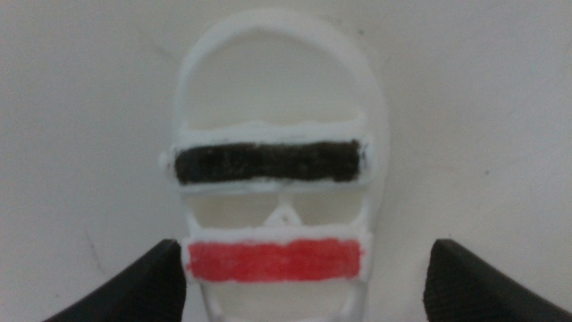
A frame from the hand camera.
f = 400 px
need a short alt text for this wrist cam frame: White rounded object with dark and red bands
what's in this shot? A blurry close-up of a white, round-topped object with a black band and a red band on a pale surface, with dark gripper tips at the bottom edge.
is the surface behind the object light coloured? Yes, pale grey.
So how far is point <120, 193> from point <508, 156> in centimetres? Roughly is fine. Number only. 11
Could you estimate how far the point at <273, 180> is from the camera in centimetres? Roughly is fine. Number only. 8
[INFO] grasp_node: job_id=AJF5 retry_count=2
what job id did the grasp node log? AJF5
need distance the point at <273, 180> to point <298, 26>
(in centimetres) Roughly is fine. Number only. 4
